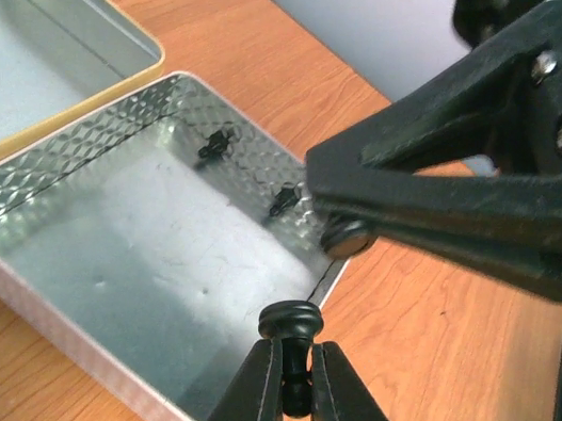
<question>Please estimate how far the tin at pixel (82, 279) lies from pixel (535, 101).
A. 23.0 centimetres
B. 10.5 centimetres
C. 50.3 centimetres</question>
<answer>A.</answer>
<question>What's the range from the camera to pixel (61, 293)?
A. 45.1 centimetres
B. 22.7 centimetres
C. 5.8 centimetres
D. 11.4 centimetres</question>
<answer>B.</answer>
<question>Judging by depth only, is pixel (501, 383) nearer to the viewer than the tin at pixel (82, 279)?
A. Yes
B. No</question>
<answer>B.</answer>
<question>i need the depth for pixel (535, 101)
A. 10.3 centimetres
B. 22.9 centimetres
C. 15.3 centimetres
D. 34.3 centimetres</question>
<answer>A.</answer>
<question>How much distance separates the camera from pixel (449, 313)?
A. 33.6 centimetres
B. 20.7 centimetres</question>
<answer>A.</answer>
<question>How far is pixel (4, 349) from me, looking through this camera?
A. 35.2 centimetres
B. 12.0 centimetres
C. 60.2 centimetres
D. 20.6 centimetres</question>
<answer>D.</answer>
